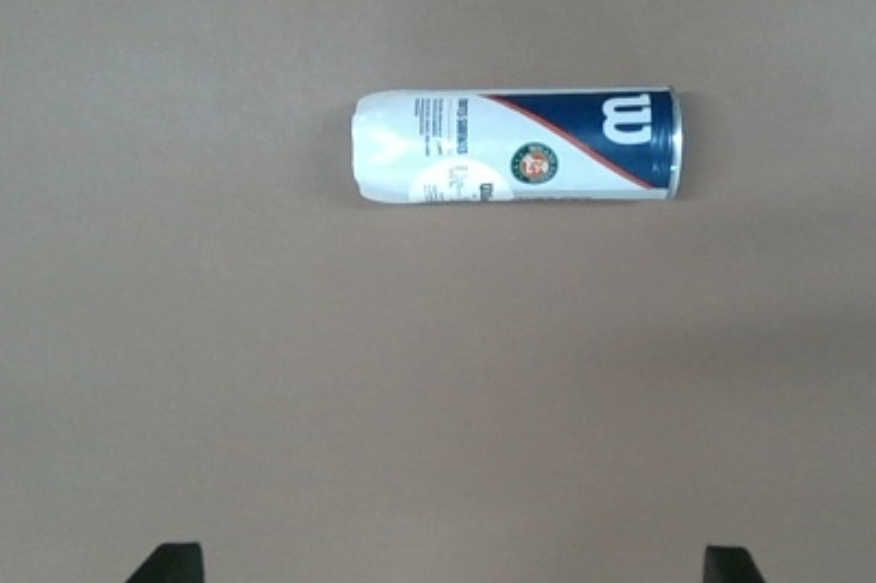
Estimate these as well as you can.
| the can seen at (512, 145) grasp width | 7.0cm |
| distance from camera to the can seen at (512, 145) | 53.6cm |
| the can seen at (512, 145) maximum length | 20.8cm |
